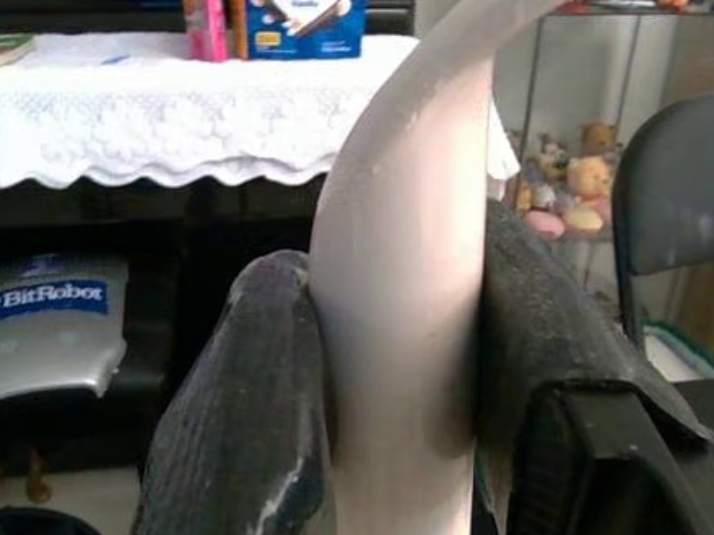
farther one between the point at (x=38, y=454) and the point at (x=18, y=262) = the point at (x=38, y=454)
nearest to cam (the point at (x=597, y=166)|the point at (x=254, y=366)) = the point at (x=254, y=366)
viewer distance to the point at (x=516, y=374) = 0.067 m
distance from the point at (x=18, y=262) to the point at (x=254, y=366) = 0.818 m
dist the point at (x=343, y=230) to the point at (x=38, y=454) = 1.198 m
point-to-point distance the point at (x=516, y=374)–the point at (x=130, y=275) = 0.831 m
